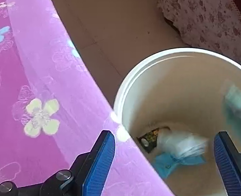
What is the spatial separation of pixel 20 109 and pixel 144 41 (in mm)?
747

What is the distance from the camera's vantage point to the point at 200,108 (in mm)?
440

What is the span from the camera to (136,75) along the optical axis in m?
0.314

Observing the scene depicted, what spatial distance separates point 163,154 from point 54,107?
1.181 ft

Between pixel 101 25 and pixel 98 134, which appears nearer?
pixel 98 134

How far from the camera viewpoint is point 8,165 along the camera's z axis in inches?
6.01

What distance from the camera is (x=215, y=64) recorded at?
1.117 feet

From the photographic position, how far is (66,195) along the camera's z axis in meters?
0.076

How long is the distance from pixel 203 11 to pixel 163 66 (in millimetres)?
432

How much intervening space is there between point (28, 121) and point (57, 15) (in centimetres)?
15.6

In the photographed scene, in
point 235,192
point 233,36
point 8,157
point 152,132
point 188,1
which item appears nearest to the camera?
point 235,192

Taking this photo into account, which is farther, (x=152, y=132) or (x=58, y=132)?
(x=152, y=132)

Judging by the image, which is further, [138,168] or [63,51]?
[63,51]

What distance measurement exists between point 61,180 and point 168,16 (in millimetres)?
900

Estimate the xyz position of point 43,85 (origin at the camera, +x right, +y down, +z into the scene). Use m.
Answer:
(-0.076, -0.011, 0.195)

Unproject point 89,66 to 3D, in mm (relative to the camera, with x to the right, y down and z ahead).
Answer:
(-118, -116, 780)

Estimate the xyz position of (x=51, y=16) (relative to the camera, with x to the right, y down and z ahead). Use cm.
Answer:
(-9.8, -10.7, 25.6)

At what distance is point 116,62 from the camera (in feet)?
2.597

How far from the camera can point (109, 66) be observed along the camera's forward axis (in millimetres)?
783

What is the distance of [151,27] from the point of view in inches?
35.65

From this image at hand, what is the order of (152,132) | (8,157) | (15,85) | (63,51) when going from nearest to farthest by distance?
(8,157) < (15,85) < (63,51) < (152,132)

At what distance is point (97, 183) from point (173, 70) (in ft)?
1.000

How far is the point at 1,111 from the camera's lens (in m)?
0.178
